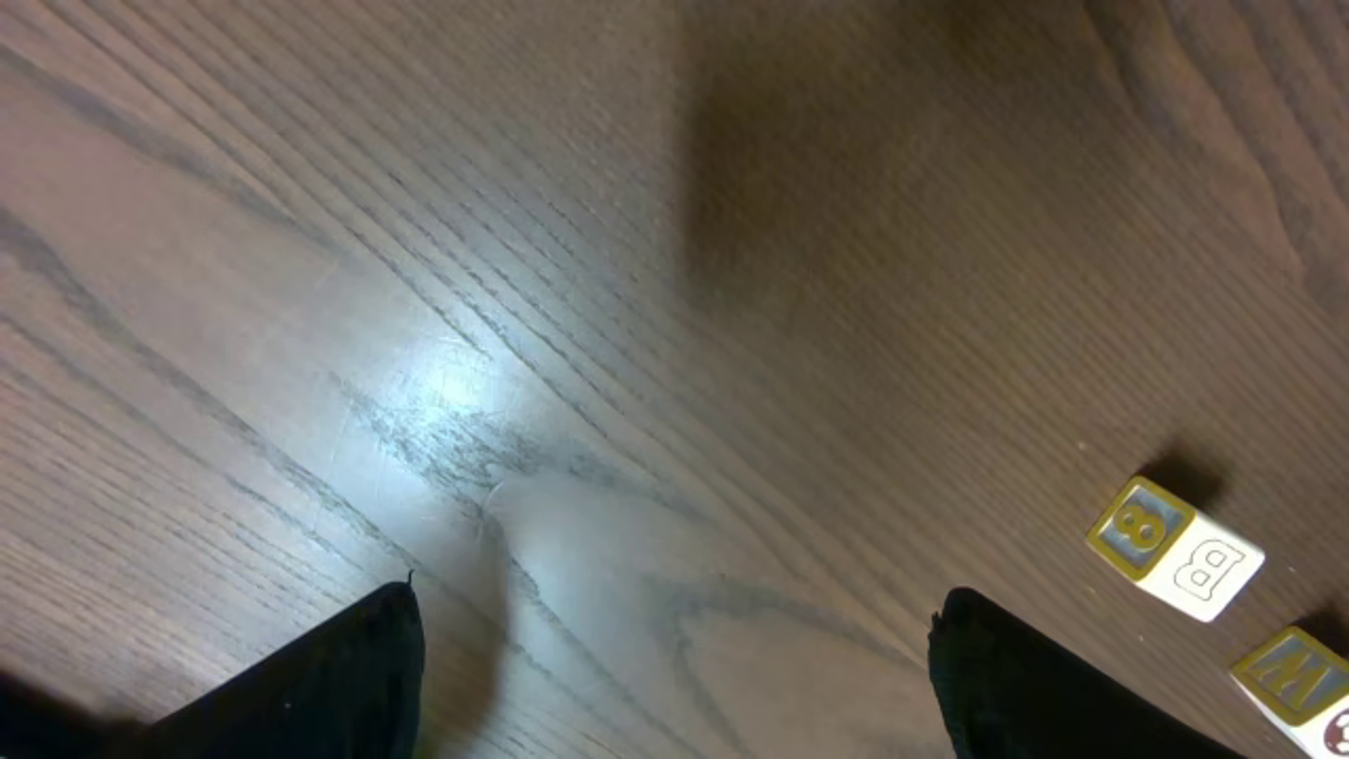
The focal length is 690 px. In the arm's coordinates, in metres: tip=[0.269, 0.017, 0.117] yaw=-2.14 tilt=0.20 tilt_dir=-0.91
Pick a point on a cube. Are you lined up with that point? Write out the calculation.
Cube: at (1183, 557)
Going straight down, the gripper lands at: (650, 381)
Error right in the picture ~ 0.164 m
Error up in the picture ~ -0.048 m
Picture right, in the arm's axes = (cos(yaw), sin(yaw)) = (cos(-2.14), sin(-2.14)) = (-0.539, -0.842)
Picture up, in the arm's axes = (-sin(yaw), cos(yaw)) = (0.842, -0.539)
Move = error right * picture right + error up * picture up = 0.164 * (-0.539, -0.842) + (-0.048) * (0.842, -0.539) = (-0.129, -0.112) m
New position = tip + move = (0.269, 0.017) + (-0.129, -0.112) = (0.140, -0.095) m
Distance to move = sqrt((-0.129)**2 + (-0.112)**2) = 0.171 m
Lined up (within 0.02 m)? 0.171 >= 0.02, so no
